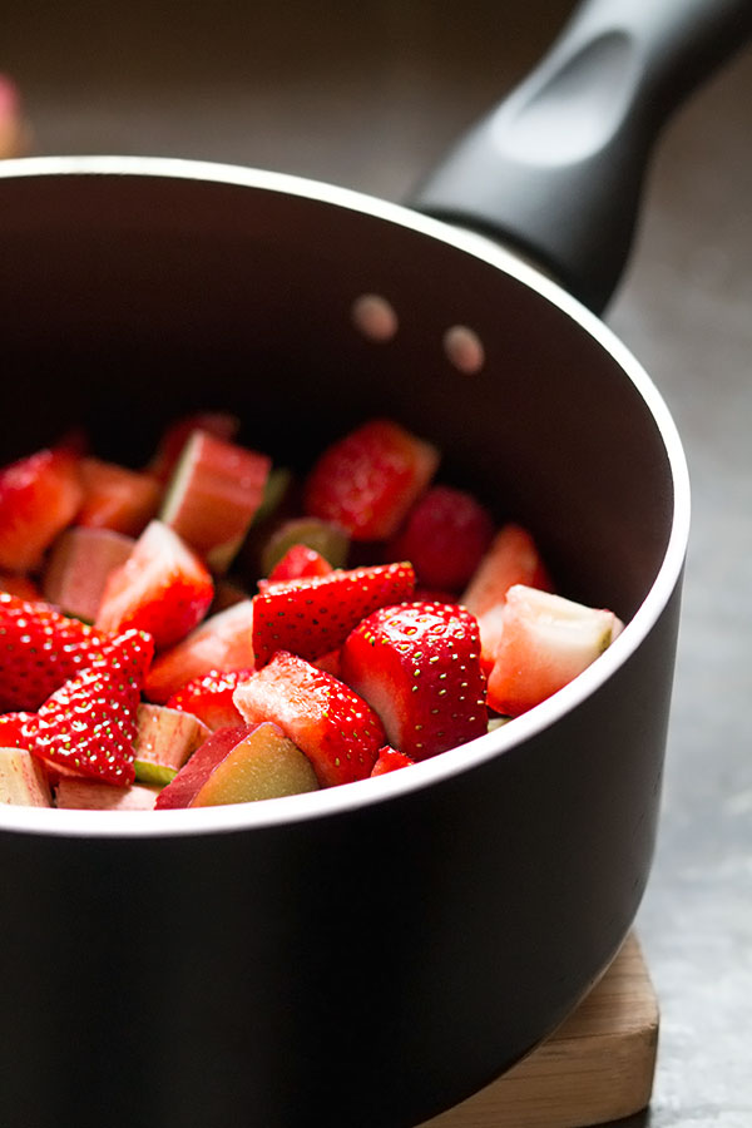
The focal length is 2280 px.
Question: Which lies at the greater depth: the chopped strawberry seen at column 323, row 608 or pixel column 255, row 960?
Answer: The chopped strawberry seen at column 323, row 608.

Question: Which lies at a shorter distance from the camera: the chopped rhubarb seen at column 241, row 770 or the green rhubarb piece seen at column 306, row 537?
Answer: The chopped rhubarb.

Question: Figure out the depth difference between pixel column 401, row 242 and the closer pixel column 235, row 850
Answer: About 0.126 metres.

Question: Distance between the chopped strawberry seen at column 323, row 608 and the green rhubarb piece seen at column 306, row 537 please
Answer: About 0.059 metres.

